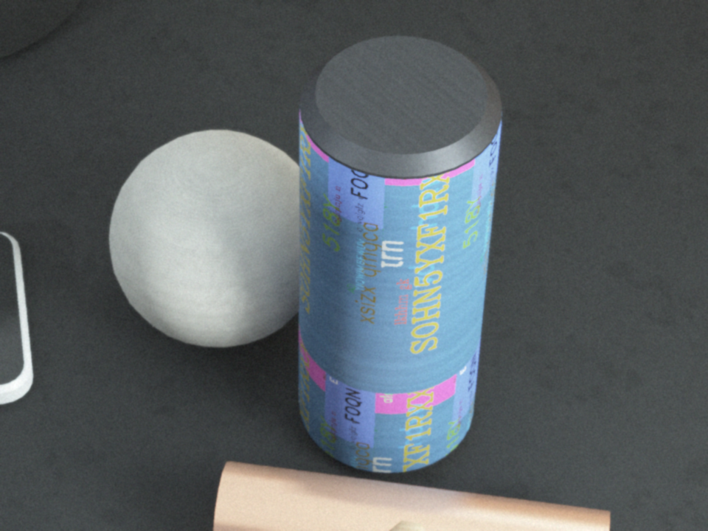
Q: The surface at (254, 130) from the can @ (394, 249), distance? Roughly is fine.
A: 186 mm
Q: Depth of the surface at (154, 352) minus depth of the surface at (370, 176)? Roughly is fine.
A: 127 mm
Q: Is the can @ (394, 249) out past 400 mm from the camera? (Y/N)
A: Y
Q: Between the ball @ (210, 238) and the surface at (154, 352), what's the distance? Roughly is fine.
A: 61 mm
